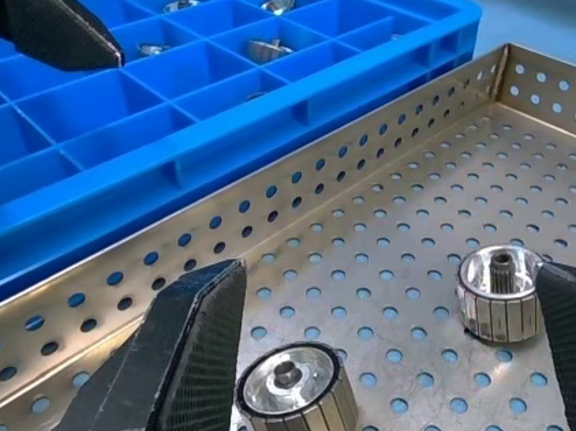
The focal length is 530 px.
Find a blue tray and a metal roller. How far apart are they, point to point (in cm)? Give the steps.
Blue tray: pixel (68, 158), depth ≈ 24.5 cm
Metal roller: pixel (296, 403), depth ≈ 16.0 cm
Offset across the image ≈ 13.9 cm
Depth offset = 24.5 - 16.0 = 8.5 cm
Total distance = √(offset across the image² + depth offset²) = √(13.9² + 8.5²) = 16.3 cm
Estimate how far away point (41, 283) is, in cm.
18.2
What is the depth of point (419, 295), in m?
0.231
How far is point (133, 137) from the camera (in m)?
0.268
